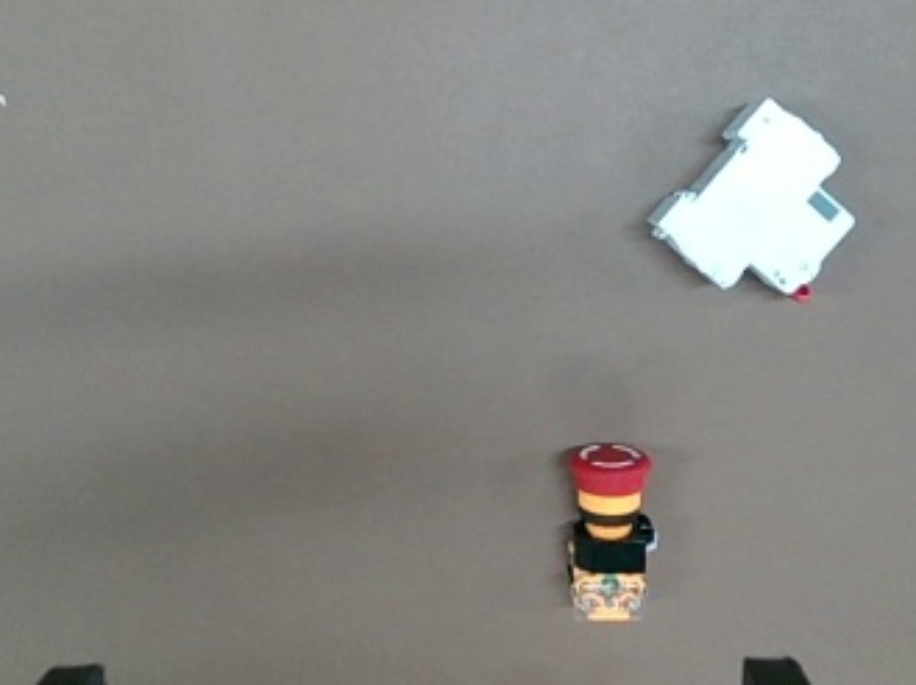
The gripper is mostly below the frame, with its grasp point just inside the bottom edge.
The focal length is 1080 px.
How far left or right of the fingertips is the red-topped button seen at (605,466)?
right by 2.5in
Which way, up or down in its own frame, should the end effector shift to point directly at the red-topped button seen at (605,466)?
down
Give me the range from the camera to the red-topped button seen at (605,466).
19.5in
